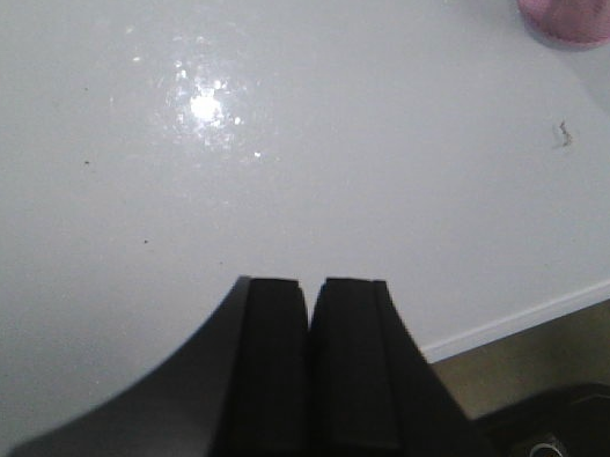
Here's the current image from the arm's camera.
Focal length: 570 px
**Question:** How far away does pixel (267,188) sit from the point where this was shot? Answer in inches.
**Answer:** 14.6 in from the camera.

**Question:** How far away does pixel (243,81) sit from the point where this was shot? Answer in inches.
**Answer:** 15.4 in from the camera.

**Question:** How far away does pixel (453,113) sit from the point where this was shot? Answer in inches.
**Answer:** 14.7 in from the camera.

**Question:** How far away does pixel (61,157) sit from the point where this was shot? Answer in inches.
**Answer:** 15.2 in from the camera.

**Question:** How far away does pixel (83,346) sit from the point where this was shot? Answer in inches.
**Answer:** 13.8 in from the camera.

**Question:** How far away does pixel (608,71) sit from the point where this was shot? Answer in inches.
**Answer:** 14.7 in from the camera.

